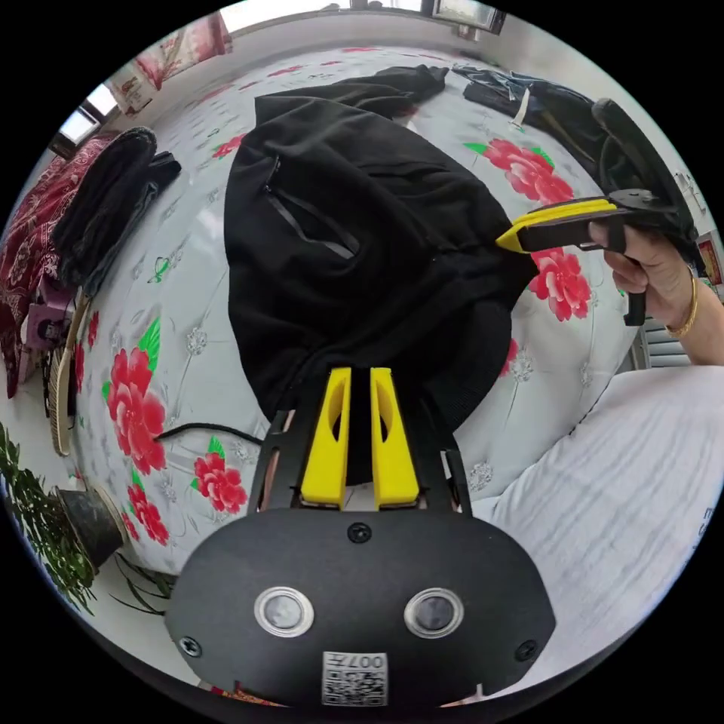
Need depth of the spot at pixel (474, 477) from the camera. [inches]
8 in
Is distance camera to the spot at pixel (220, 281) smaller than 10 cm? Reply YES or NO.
NO
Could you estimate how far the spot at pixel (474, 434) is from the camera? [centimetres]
19 cm
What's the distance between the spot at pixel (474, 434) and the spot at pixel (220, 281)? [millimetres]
334 mm
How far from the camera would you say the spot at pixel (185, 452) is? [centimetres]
20 cm
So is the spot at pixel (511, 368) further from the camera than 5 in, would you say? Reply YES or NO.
YES
